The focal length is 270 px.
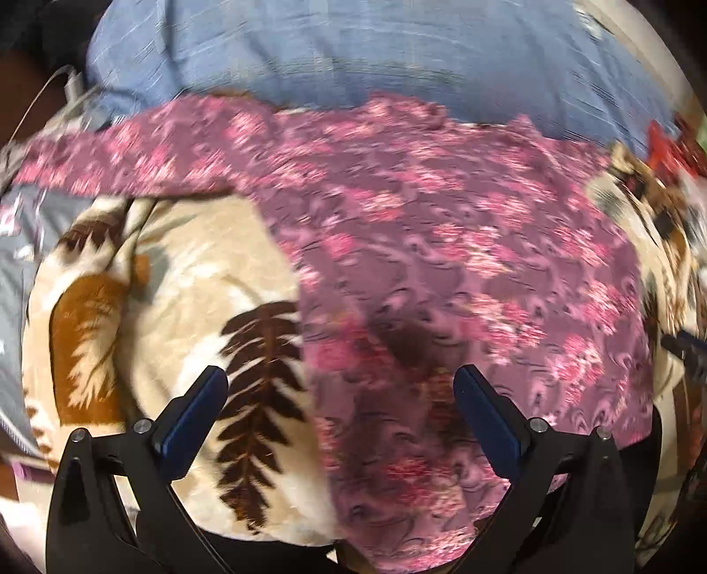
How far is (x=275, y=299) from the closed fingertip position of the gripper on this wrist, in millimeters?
87

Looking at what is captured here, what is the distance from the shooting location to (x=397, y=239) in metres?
0.21

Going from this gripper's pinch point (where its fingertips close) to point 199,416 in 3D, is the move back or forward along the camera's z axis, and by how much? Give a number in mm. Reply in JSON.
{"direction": "back", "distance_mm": 53}

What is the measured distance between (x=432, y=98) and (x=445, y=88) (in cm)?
3.1

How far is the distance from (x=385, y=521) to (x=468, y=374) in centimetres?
11.4

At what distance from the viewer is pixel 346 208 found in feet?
0.75

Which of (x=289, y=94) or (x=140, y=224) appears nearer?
(x=140, y=224)

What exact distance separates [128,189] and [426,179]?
0.33 metres

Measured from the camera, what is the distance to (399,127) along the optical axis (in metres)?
0.33

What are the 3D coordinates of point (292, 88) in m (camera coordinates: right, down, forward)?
(-0.075, -0.309, 0.329)

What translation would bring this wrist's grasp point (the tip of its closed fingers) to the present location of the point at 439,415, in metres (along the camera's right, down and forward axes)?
(0.059, 0.040, 0.012)

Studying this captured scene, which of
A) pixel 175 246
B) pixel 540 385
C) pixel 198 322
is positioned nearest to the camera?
pixel 540 385

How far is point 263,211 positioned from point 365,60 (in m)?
0.31

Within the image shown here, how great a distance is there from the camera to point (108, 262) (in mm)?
182

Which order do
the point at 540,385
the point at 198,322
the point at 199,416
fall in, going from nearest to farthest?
1. the point at 199,416
2. the point at 540,385
3. the point at 198,322

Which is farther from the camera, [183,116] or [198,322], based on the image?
[183,116]

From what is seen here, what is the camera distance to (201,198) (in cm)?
25.5

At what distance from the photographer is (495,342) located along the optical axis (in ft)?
0.51

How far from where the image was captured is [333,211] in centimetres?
22.7

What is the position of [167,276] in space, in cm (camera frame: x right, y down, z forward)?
(-15.5, -1.2, 20.7)

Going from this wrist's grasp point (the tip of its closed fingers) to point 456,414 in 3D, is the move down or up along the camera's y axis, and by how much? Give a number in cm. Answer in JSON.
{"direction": "down", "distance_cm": 4.1}

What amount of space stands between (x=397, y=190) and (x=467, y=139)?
0.21 m

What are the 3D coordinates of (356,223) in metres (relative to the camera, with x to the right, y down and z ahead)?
(0.013, -0.054, 0.217)

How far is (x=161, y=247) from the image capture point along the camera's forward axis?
22.3 cm

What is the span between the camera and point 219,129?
10.68 inches

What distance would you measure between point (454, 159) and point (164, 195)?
342mm

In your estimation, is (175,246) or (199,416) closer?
(199,416)
